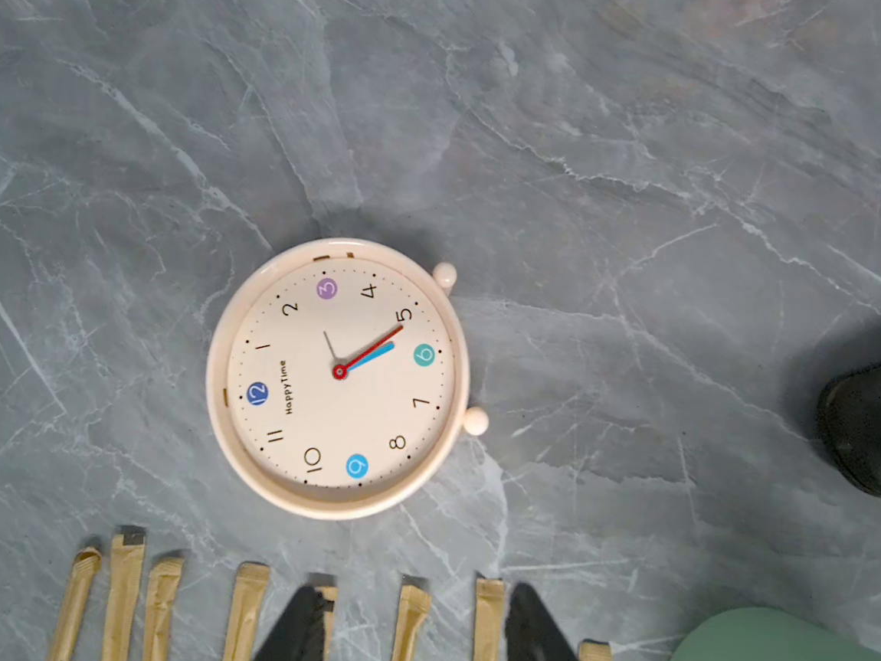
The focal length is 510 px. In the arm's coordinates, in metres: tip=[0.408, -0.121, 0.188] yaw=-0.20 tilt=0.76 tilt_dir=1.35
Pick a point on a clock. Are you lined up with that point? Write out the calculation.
Clock: pixel (338, 374)
Where the gripper would land if lowered straight down: (415, 527)
Offset right in the picture: about -0.036 m
Offset up in the picture: about 0.066 m
Picture right, in the arm's axes = (cos(yaw), sin(yaw)) = (cos(-0.20), sin(-0.20)) = (0.980, -0.199)
Picture up, in the arm's axes = (-sin(yaw), cos(yaw)) = (0.199, 0.980)
Move = offset right * picture right + offset up * picture up = -0.036 * (0.980, -0.199) + 0.066 * (0.199, 0.980) = (-0.022, 0.072) m
Target = tip + move = (0.408, -0.121) + (-0.022, 0.072) = (0.386, -0.049) m
Distance to move = sqrt((-0.022)^2 + 0.072^2) = 0.075 m
Lined up (within 0.02 m)? 0.075 >= 0.02, so no
